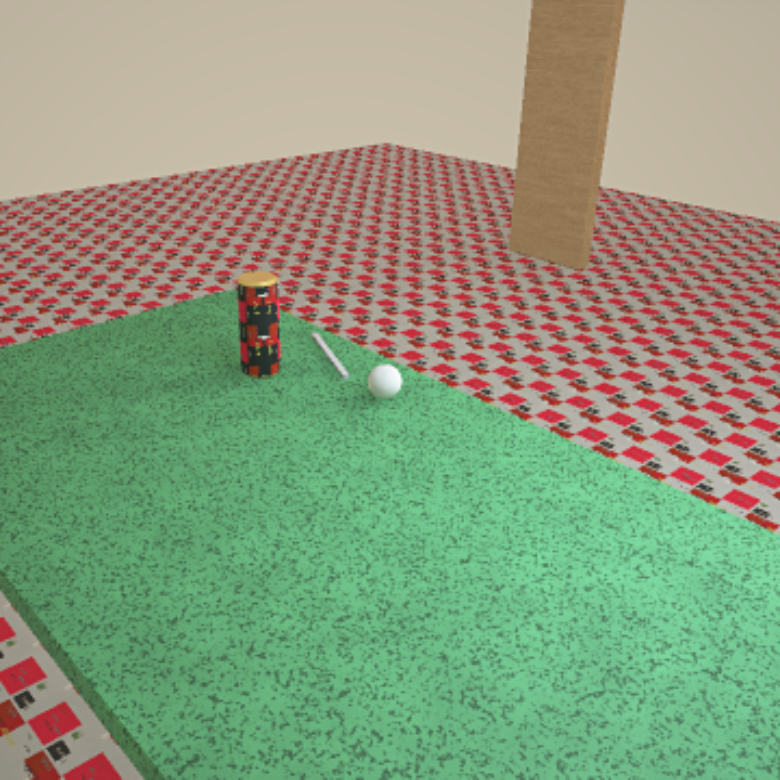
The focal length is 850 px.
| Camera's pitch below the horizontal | 26° |
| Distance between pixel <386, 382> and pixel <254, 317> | 190 mm |
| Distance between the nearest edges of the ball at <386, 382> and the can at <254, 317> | 131 mm |
